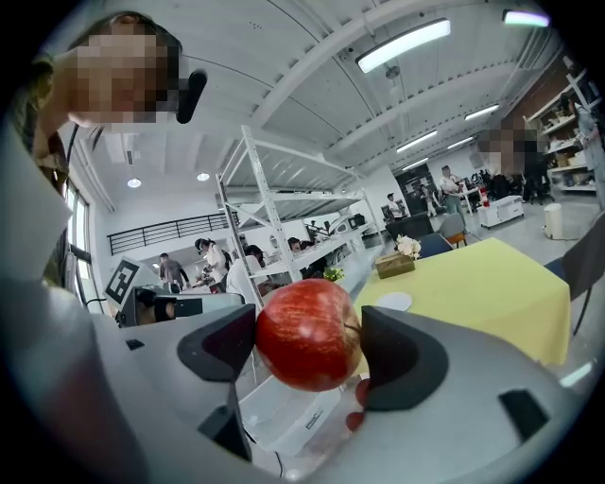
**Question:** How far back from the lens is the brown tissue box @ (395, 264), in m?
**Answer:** 0.72 metres

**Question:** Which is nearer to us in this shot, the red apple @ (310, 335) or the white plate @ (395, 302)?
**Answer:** the red apple

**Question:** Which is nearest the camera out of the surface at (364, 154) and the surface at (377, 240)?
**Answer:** the surface at (364, 154)

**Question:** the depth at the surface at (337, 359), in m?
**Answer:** 0.06 metres

